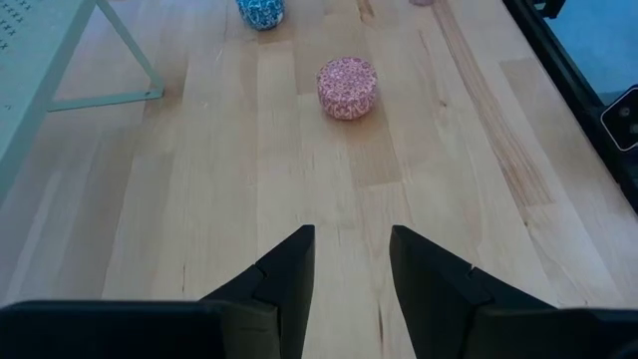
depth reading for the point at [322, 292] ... 11 inches
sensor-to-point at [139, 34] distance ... 18 inches
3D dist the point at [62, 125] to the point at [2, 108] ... 8 inches
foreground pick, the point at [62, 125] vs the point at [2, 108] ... the point at [2, 108]
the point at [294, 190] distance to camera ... 13 inches
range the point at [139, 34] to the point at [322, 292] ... 18 inches
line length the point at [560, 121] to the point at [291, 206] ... 11 inches
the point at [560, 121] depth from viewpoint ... 13 inches
